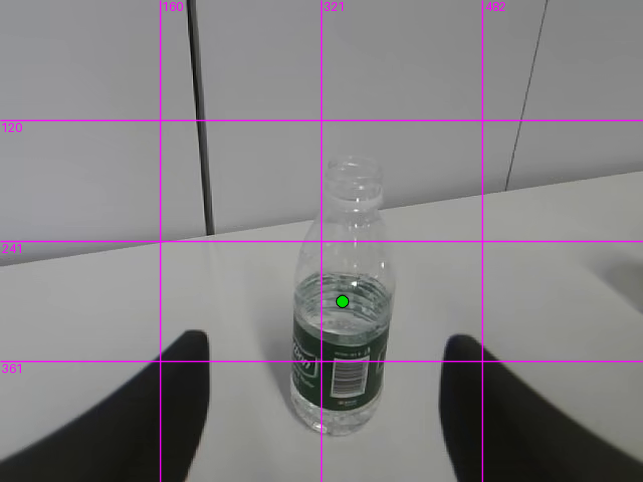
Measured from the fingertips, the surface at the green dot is fifteen centimetres away.
